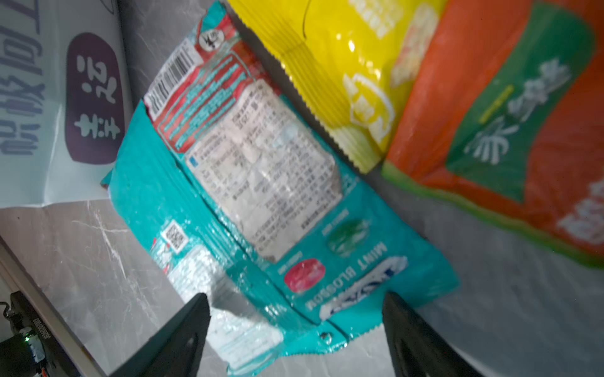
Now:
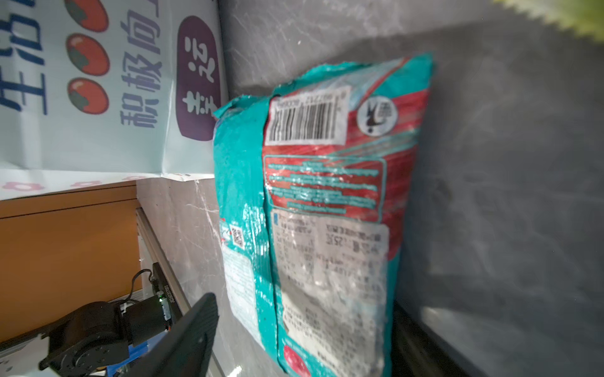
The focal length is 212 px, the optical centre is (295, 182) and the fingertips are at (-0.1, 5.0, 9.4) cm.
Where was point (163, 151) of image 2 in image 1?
[46, 179]
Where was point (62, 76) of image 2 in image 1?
out of view
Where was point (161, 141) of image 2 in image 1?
[43, 169]
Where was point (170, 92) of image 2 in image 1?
[56, 116]
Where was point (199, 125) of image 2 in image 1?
[96, 149]
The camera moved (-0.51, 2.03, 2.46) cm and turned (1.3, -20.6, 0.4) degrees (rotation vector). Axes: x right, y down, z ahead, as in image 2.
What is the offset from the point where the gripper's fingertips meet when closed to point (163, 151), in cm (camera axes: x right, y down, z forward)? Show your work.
In image 1: (46, 179)
Lens distortion: small
Without the rotation = (46, 179) rotated by (-1.3, 20.6, -0.4) degrees = (178, 185)
Disparity in y = 185 − 151 = 34 px
Pixels from centre = 185 − 182 = 3 px
Depth = (focal length × move down − pixels from centre × move ahead) / disparity = (212 × 2.03 − 3 × 2.46) / 34 = (430.36 − 7.38) / 34 = 422.98 / 34 = 12.4 cm
Right of the camera = (x − centre x) × depth / focal length = (163 − 295) × 12.4 / 212 = -7.7 cm
Down from the camera = (y − centre y) × depth / focal length = (151 − 182) × 12.4 / 212 = -1.8 cm
Offset = (right, down, depth) − fingertips = (-7.7, -1.8, 12.4) − (-0.1, 5.0, 9.4) = (-7.6, -6.8, 3.0) cm
Is that point where the fingertips would close? no
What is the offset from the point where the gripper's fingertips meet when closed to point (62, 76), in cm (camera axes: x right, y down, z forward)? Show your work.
In image 1: out of view, so can't triangulate
Depth ≈ 9.1 cm
Right of the camera ≈ -10.0 cm
Down from the camera ≈ -4.3 cm
Offset = (right, down, depth) − fingertips = (-10.0, -4.3, 9.1) − (-0.1, 5.0, 9.4) = (-9.9, -9.3, -0.3) cm
Is that point where the fingertips would close? no
